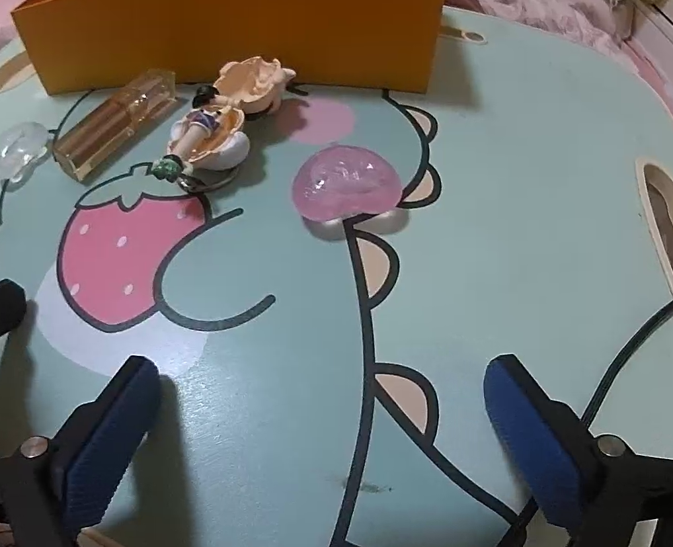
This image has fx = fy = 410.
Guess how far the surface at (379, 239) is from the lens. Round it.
The camera is 14 cm from the surface at (379, 239).

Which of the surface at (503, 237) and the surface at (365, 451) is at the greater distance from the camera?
The surface at (503, 237) is farther.

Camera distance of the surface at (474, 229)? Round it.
Its depth is about 15 cm.

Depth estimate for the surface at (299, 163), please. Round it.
Depth: 16 cm.

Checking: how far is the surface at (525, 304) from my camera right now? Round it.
About 13 cm from the camera.

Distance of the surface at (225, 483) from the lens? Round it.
Estimated at 10 cm.

